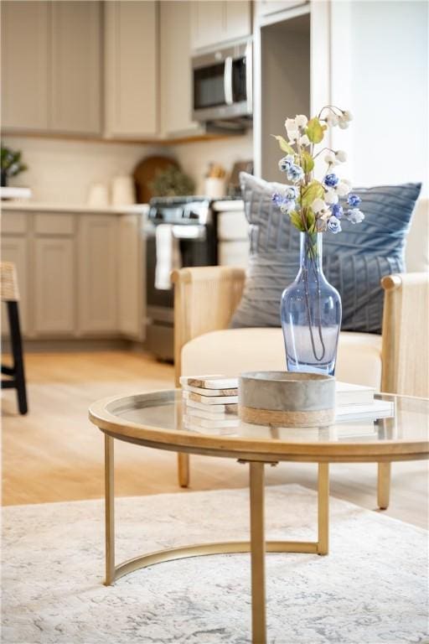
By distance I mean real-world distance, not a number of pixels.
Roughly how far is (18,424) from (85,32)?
3718 millimetres

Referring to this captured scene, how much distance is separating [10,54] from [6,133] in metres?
0.52

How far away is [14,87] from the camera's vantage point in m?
6.37

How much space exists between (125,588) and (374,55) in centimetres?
333

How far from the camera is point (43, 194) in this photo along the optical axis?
6.73 m

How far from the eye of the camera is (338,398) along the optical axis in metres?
1.65

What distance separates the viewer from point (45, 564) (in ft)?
6.40

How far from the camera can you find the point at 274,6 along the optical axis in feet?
15.9

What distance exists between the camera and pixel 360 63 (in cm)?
446

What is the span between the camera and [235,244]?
5035mm

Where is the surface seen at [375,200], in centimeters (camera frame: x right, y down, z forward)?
(46, -34, 273)

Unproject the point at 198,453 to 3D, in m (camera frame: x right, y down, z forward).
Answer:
(-0.02, 0.19, 1.40)

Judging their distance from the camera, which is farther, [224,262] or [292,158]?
[224,262]

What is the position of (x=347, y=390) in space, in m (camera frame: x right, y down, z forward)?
(0.23, 0.12, 1.67)

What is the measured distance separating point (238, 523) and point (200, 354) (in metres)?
0.55

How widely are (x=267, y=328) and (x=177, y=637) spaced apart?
1359 millimetres

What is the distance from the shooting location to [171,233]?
5.36m

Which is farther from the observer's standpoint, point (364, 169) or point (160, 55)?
point (160, 55)

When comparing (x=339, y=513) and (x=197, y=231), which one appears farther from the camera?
(x=197, y=231)

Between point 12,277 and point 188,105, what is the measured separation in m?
2.84

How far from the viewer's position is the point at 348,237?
2.74 metres

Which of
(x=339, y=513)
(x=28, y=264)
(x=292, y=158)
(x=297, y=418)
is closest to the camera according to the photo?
(x=297, y=418)

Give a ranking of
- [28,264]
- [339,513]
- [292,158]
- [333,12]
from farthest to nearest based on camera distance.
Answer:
[28,264], [333,12], [339,513], [292,158]
